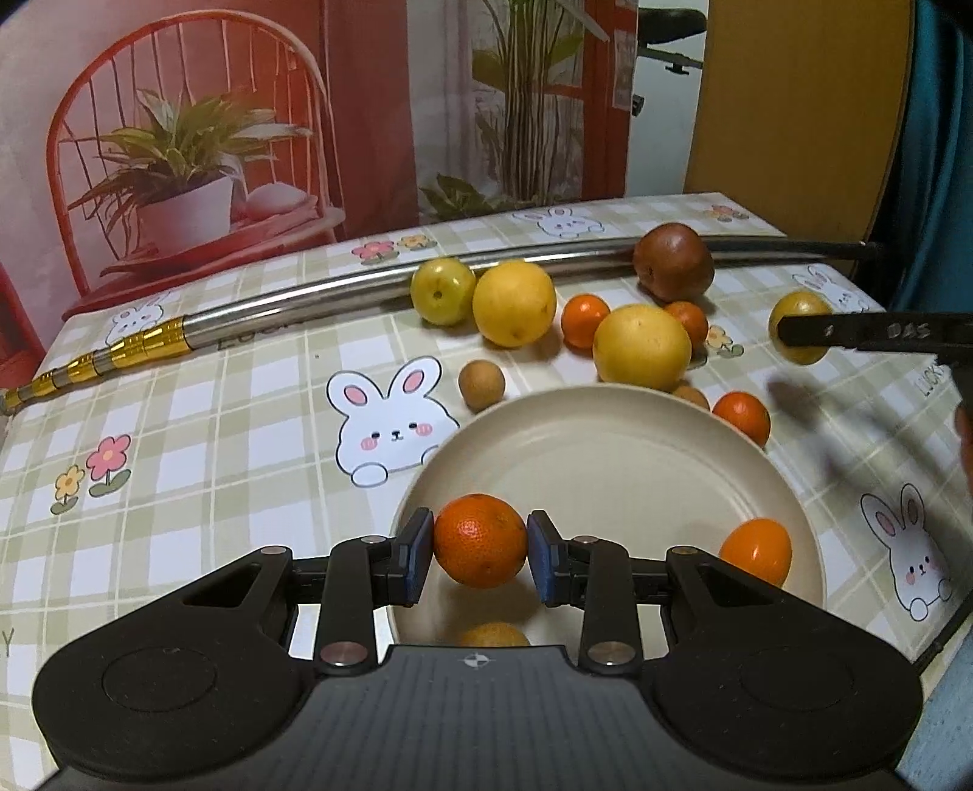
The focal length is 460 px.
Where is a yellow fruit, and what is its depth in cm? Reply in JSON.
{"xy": [515, 300], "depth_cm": 27.1}
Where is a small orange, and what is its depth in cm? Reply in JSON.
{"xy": [478, 533], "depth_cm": 14.3}
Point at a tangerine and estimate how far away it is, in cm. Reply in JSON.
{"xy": [585, 311], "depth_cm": 28.3}
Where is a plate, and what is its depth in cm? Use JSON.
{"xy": [637, 468], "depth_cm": 22.4}
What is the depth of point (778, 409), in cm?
25.9
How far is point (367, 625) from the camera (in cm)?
6.7
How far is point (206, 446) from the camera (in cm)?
24.5
